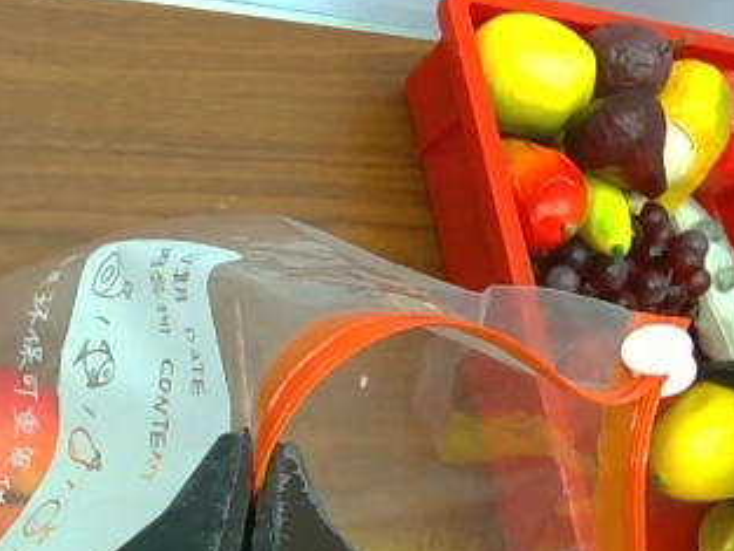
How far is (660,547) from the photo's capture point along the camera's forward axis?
0.533 m

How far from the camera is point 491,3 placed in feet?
1.698

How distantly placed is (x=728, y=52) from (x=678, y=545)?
0.322 metres

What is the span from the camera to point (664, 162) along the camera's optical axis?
517mm

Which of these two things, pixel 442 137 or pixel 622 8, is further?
pixel 622 8

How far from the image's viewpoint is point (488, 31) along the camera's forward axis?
0.511 meters

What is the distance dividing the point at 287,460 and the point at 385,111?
445 mm

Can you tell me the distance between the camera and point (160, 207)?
1.500 ft

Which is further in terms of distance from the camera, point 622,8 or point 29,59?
point 622,8

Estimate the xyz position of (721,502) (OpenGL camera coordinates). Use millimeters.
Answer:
(210, -136, -550)

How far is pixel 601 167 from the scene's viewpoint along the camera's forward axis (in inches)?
19.65

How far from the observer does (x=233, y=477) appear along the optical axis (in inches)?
4.83

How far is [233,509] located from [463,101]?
1.327 feet

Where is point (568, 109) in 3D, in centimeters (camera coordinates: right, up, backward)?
(10.8, 9.0, -50.6)

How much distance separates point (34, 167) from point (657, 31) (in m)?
0.358

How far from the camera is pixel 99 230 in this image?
1.429 ft

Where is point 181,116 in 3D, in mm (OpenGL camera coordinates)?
(-99, 84, -484)

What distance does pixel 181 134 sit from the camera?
47.9 cm

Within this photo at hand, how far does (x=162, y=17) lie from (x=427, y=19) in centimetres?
19.1

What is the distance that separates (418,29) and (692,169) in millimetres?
195

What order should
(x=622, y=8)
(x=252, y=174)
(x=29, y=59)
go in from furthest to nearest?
(x=622, y=8) → (x=252, y=174) → (x=29, y=59)

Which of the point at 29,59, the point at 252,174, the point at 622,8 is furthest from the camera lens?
the point at 622,8

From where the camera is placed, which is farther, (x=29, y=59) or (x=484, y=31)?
(x=484, y=31)
